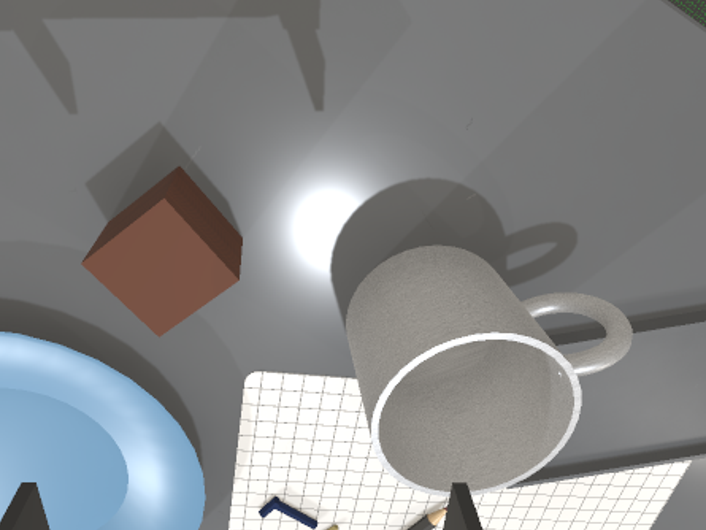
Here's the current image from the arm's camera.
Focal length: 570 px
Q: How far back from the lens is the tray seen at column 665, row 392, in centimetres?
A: I'd estimate 35.2 centimetres.
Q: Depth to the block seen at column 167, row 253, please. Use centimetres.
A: About 22.5 centimetres from the camera.
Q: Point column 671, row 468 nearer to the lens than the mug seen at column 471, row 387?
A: nope
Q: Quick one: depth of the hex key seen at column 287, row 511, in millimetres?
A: It's about 353 millimetres away.
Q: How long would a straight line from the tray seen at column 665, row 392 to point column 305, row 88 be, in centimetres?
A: 27.5 centimetres
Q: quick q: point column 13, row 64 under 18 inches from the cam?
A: yep
